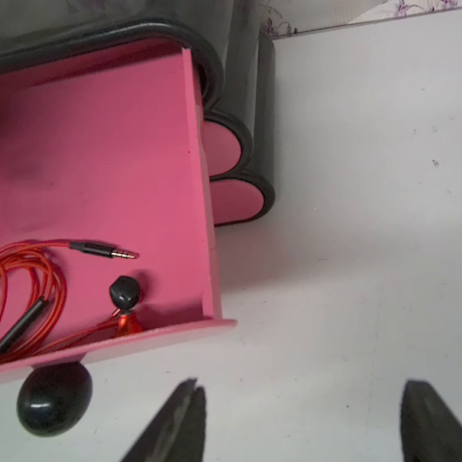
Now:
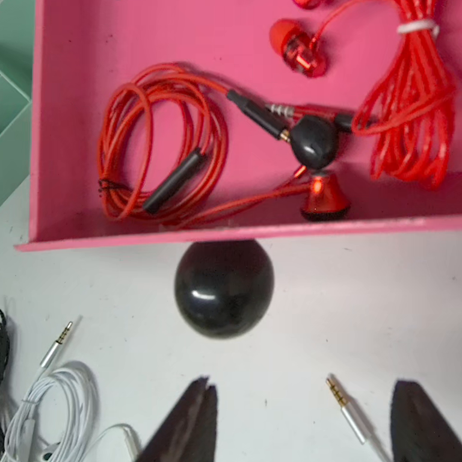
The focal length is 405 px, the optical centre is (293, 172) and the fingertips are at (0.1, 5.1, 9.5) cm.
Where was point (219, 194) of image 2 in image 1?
[55, 334]
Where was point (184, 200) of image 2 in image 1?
[29, 340]
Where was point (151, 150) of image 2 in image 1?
[5, 304]
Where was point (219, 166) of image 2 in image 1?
[58, 310]
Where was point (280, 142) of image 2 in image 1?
[104, 293]
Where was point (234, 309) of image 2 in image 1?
[61, 411]
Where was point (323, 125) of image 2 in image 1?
[131, 281]
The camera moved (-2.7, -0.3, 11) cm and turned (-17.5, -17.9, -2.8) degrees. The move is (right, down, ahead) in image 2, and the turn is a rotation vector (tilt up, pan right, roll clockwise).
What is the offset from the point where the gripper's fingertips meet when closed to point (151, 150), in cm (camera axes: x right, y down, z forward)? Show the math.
Match in image 1: (5, 304)
Lens distortion: small, but non-square pixels can throw off triangulation
Estimated depth ≈ 16.5 cm
Right of the camera = (x - centre x) * depth / focal length = (151 - 293) * 16.5 / 405 = -5.8 cm
Down from the camera = (y - centre y) * depth / focal length = (150 - 172) * 16.5 / 405 = -0.9 cm
From the fingertips = (right, down, depth) - fingertips = (-5.8, -0.9, 16.5) - (0.1, 5.1, 9.5) = (-5.9, -6.0, 7.0) cm
Is that point where the fingertips would close? no
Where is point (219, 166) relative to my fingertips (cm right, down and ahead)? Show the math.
Match in image 1: (58, 310)
Lens distortion: small
Corrected for the turn = (58, 310) rotated by (17.5, 17.9, 2.8) degrees = (210, 166)
Shift in x = 210 - 219 = -9 px, too small to triangulate
Estimated depth ≈ 15.0 cm
Right of the camera = (x - centre x) * depth / focal length = (219 - 293) * 15.0 / 405 = -2.7 cm
Down from the camera = (y - centre y) * depth / focal length = (166 - 172) * 15.0 / 405 = -0.2 cm
From the fingertips = (right, down, depth) - fingertips = (-2.7, -0.2, 15.0) - (0.1, 5.1, 9.5) = (-2.8, -5.3, 5.5) cm
Is that point where the fingertips would close? no
